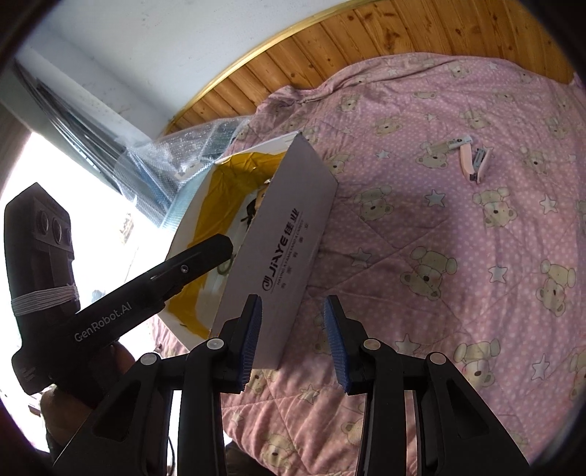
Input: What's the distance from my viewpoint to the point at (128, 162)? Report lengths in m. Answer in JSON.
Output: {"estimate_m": 0.868}
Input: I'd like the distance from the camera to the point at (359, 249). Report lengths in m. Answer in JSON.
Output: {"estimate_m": 0.288}
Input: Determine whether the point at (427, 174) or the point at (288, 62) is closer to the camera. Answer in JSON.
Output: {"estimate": "point at (427, 174)"}
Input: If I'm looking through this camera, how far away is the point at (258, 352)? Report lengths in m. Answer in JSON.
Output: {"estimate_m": 0.246}
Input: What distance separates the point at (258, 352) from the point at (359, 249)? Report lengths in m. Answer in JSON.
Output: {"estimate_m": 0.183}
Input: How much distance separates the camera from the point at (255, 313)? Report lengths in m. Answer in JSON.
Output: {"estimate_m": 0.104}
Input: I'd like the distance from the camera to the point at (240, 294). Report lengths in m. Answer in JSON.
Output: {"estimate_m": 0.227}
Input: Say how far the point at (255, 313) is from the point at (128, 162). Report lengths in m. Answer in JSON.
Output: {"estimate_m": 1.185}
